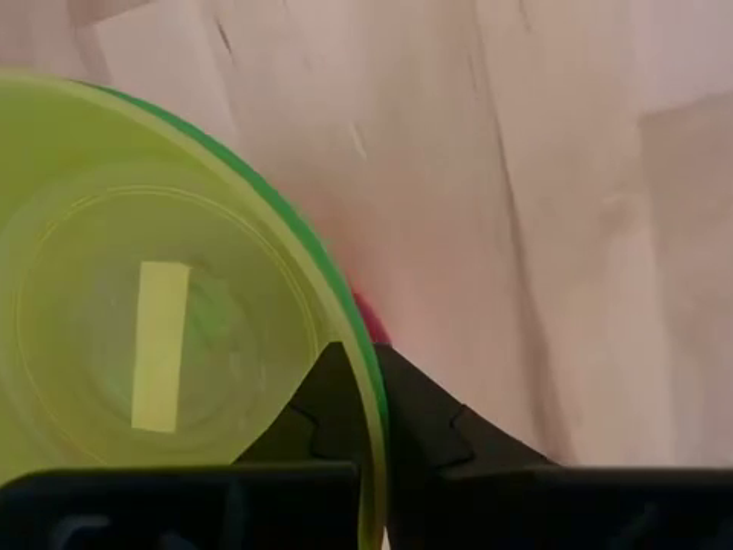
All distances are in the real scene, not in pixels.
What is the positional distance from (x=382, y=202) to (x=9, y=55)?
15.0 cm

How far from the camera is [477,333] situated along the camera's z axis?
19.9 cm

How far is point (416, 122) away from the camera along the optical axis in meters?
0.180

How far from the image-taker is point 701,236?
0.191 metres

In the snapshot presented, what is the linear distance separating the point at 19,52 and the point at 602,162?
0.218 meters

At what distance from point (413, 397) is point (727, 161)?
0.558ft

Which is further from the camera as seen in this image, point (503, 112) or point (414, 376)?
point (503, 112)

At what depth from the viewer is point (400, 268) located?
19.3 centimetres

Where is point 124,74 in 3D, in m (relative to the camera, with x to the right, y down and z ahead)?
(-0.089, -0.074, 0.174)

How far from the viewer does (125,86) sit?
0.176 meters

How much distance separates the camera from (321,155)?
0.598ft

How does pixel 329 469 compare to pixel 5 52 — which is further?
pixel 5 52

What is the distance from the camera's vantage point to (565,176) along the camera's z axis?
0.185 meters

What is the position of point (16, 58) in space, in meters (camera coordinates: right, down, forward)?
(-0.131, -0.081, 0.173)

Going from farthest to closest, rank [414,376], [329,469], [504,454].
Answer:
[414,376], [504,454], [329,469]

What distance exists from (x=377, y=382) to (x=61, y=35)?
17.8 cm

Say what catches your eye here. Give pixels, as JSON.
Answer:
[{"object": "translucent green wall", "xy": [67, 306]}]

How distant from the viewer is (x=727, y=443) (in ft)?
0.694
